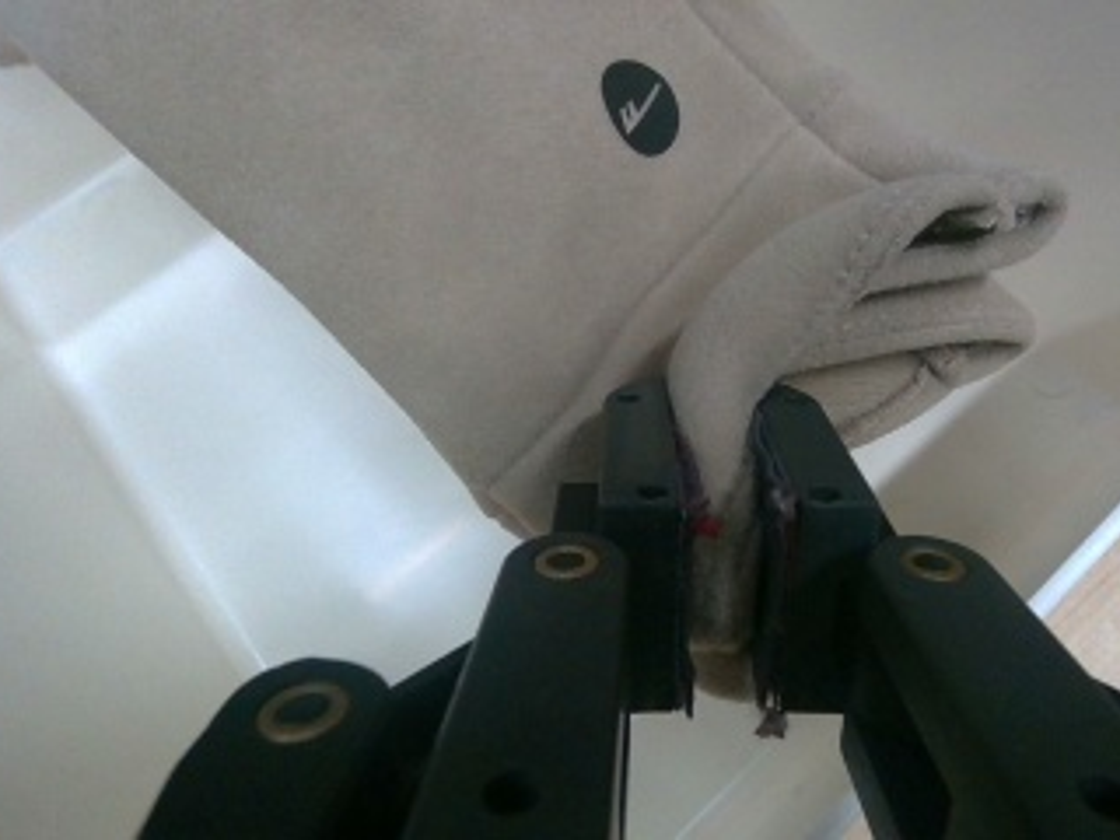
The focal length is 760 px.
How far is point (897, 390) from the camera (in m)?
0.133
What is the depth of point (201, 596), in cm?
19.3
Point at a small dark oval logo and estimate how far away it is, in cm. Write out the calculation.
Location: (642, 103)
Endpoints: (628, 62), (658, 152)
Apparent size = sqrt((658 - 628)^2 + (152 - 62)^2) = 95 px
True size ≈ 1.7 cm
Distance = focal length * true size / apparent size = 760 * 1.7 / 95 = 13.6 cm
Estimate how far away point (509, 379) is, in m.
0.125
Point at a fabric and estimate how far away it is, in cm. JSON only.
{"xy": [568, 201], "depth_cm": 13.3}
